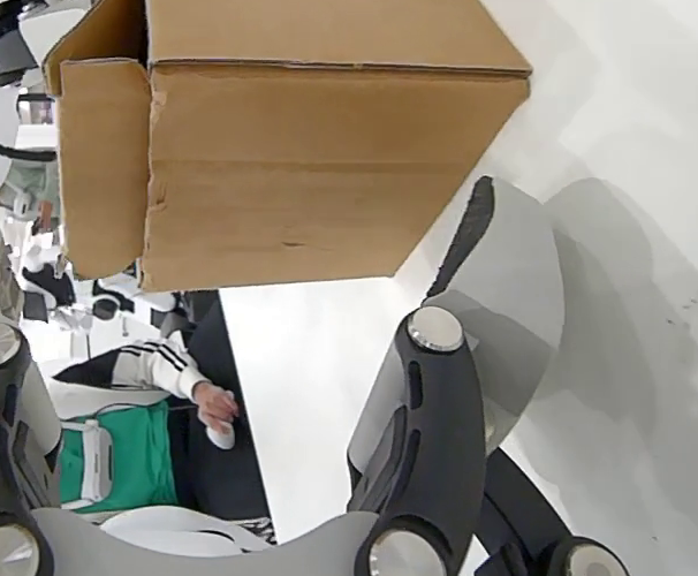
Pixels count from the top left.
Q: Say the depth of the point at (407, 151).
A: 0.127m
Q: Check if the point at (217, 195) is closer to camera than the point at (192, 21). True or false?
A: false
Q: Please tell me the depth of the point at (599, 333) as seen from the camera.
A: 0.114m
